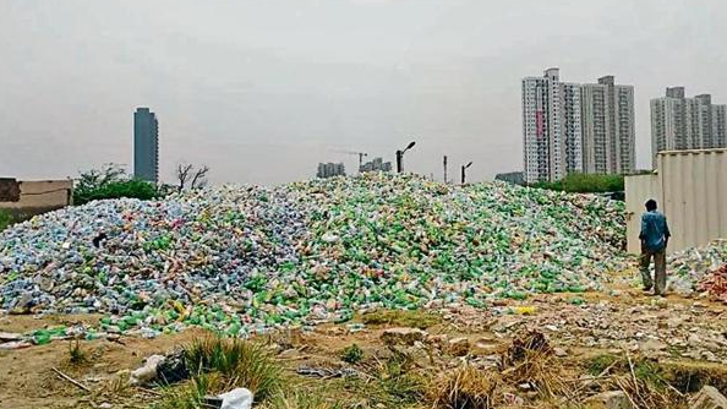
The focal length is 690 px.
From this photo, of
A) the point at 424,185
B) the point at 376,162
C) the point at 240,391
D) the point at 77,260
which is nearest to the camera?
the point at 240,391

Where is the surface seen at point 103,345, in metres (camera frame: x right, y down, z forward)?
(-2.01, 1.09, 5.35)

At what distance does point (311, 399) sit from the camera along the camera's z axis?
353cm

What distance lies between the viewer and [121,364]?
192 inches

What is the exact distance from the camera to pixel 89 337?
18.9 feet

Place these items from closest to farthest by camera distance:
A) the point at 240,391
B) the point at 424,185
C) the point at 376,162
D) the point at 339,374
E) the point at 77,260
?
1. the point at 240,391
2. the point at 339,374
3. the point at 77,260
4. the point at 424,185
5. the point at 376,162

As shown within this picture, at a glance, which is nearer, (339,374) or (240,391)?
(240,391)

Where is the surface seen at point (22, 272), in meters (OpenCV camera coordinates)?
(-3.86, 0.77, 7.83)

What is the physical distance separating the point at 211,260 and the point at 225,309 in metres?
1.32

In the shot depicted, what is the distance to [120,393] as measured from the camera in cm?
403

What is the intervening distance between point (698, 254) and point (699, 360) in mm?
4436

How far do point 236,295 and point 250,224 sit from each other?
206 centimetres

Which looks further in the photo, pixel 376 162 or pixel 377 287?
pixel 376 162

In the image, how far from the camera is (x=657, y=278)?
7.79 m

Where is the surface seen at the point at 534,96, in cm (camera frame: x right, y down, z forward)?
(599, -380, 2443)

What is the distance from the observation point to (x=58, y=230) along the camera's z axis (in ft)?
30.4

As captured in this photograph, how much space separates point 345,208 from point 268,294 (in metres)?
3.09

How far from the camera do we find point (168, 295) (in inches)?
285

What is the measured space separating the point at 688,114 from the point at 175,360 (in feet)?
76.6

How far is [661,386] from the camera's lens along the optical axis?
4206mm

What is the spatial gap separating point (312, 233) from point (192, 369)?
17.7 feet

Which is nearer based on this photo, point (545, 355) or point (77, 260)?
point (545, 355)

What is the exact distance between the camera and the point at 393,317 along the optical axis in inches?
261
